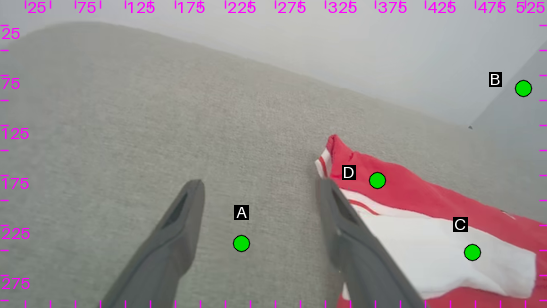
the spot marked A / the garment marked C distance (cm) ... 15.4
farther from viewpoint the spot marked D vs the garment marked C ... spot marked D
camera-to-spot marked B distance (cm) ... 73.7
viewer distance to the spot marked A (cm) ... 19.8
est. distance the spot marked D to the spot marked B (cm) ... 78.1
